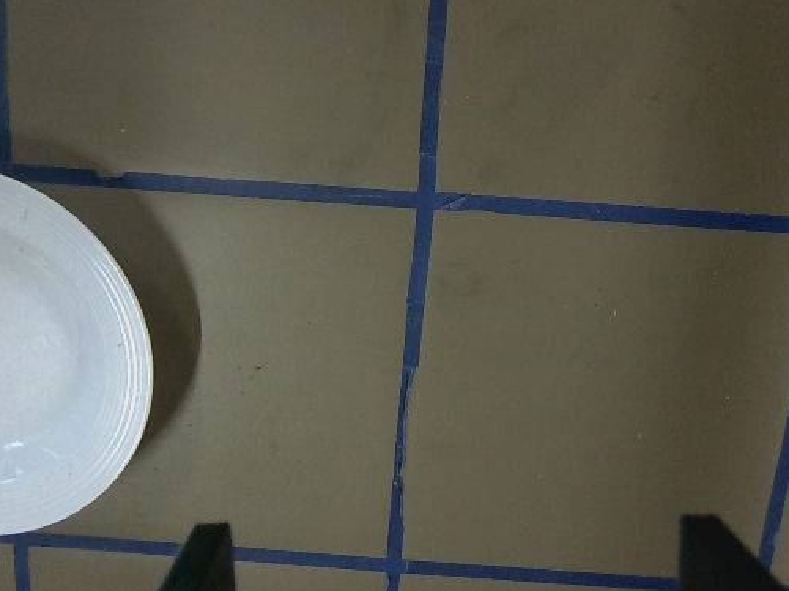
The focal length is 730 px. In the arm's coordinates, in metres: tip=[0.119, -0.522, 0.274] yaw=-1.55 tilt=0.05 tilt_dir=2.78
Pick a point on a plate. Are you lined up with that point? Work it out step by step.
Plate: pixel (21, 353)
Going straight down, the gripper lands at: (426, 292)
Error right in the picture: about -0.249 m
Error up in the picture: about -0.033 m
Picture right, in the arm's axes = (cos(yaw), sin(yaw)) = (cos(-1.55), sin(-1.55)) = (0.021, -1.000)
Picture up, in the arm's axes = (-sin(yaw), cos(yaw)) = (1.000, 0.021)
Move = error right * picture right + error up * picture up = -0.249 * (0.021, -1.000) + (-0.033) * (1.000, 0.021) = (-0.038, 0.248) m
New position = tip + move = (0.119, -0.522) + (-0.038, 0.248) = (0.081, -0.274) m
Length of the move = sqrt((-0.038)^2 + 0.248^2) = 0.251 m
Lined up (within 0.02 m)? 0.251 >= 0.02, so no
